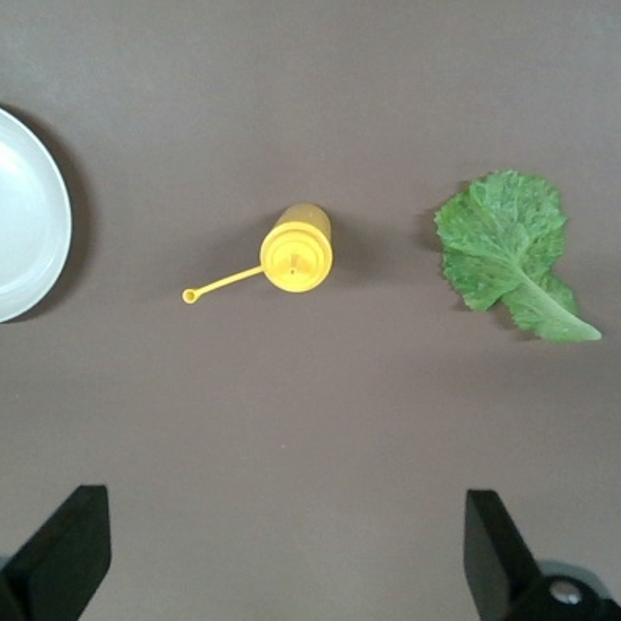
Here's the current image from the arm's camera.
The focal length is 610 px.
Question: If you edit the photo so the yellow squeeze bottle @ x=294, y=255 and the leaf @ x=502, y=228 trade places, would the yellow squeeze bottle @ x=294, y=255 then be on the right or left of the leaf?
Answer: right

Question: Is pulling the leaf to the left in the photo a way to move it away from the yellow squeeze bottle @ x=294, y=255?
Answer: no

